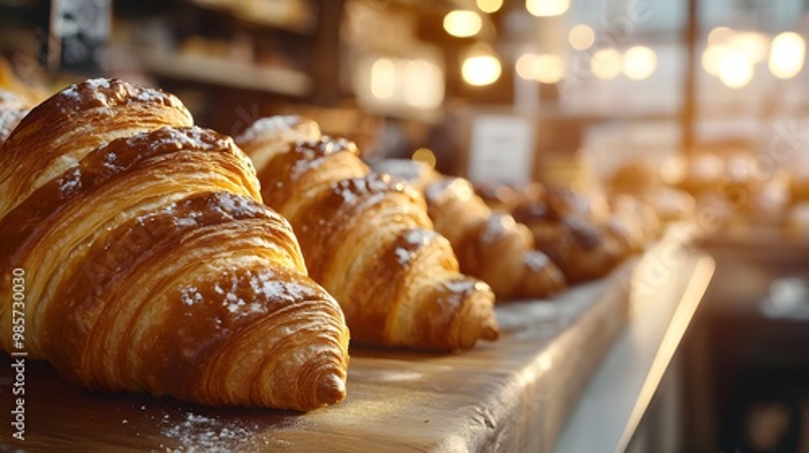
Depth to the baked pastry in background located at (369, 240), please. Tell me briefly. I'd estimate 21.2 inches.
